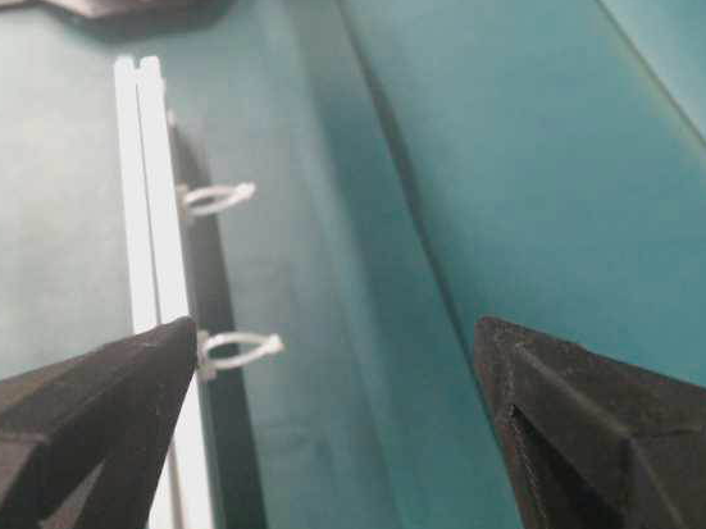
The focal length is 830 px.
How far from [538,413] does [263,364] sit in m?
0.375

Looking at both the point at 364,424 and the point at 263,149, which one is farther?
the point at 263,149

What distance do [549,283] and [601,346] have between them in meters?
0.050

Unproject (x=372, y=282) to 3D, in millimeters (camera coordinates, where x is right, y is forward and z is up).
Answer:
(12, 517, -11)

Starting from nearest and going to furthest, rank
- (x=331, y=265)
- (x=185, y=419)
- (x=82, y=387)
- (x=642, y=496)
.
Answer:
(x=642, y=496) < (x=82, y=387) < (x=185, y=419) < (x=331, y=265)

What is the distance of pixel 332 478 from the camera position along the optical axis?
440mm

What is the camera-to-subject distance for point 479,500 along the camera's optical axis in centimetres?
43.3

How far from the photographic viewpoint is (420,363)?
484mm

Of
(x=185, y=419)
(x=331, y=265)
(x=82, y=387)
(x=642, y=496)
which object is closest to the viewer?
(x=642, y=496)

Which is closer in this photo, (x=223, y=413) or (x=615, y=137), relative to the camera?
(x=223, y=413)

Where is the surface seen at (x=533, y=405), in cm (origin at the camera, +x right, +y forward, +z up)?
(2.6, 12.0, -2.0)

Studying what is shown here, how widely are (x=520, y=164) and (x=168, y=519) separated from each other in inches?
13.10

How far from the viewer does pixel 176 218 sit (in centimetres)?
47.2

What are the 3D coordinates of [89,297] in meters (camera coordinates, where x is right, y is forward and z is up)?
(-0.163, 0.508, -0.020)

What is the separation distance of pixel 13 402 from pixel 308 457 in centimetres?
35.8

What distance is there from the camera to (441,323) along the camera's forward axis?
0.499 meters

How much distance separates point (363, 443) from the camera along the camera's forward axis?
17.83 inches

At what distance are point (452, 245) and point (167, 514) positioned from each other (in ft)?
0.820

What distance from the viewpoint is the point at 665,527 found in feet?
0.265

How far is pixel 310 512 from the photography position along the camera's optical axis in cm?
42.9

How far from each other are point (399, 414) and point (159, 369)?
345mm

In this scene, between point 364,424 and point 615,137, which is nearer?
point 364,424

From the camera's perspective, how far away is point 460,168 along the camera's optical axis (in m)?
0.567
